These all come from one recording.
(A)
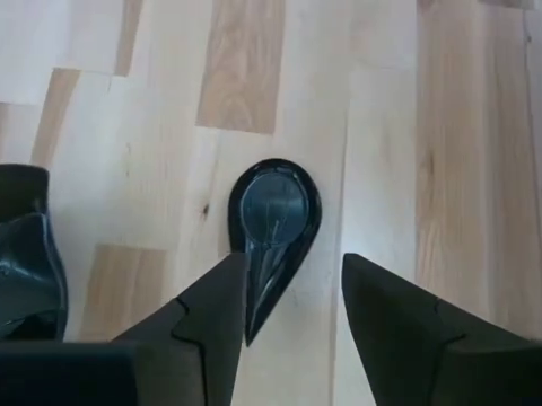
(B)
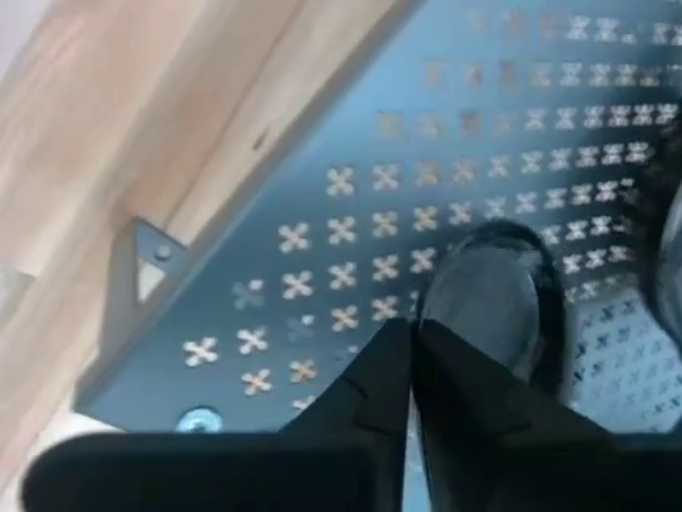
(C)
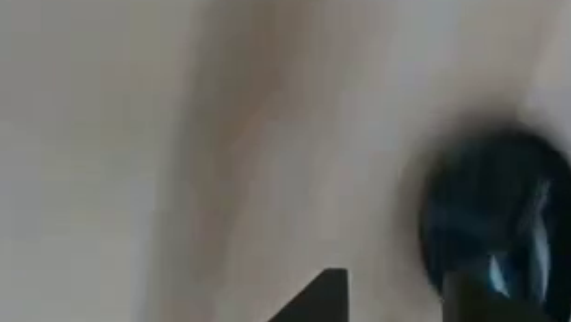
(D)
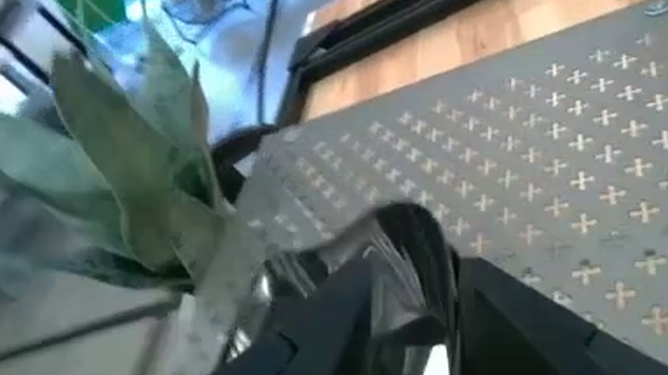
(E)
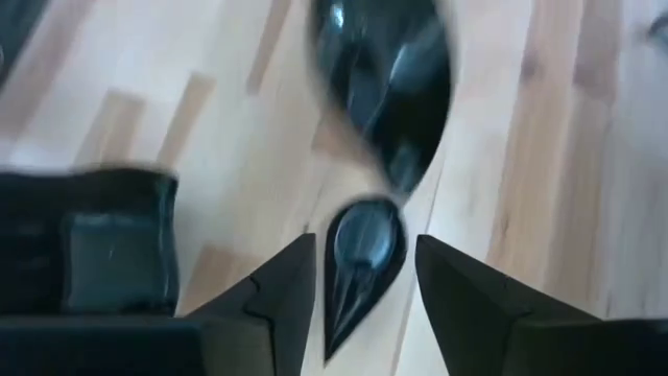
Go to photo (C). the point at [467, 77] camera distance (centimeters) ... 14.6
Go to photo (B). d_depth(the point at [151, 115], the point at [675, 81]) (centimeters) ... 7.0
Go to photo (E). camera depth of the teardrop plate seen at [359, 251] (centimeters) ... 20.4
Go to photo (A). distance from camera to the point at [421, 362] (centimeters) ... 6.5
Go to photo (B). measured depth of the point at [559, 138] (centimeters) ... 12.5
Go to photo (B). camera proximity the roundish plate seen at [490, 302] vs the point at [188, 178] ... roundish plate seen at [490, 302]
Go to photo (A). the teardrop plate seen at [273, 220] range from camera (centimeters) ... 19.6
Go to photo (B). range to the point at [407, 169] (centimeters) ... 10.9
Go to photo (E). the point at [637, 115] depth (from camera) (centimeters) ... 26.5
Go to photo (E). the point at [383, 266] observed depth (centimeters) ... 20.5
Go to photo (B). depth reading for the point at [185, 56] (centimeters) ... 20.6
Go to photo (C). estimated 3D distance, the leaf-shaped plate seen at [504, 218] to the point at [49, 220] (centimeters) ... 10.7
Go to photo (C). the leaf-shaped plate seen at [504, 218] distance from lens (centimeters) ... 14.9
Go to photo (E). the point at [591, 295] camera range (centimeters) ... 23.1
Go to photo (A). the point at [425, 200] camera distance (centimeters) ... 21.8
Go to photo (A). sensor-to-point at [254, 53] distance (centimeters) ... 22.8
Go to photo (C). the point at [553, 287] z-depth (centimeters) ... 15.8
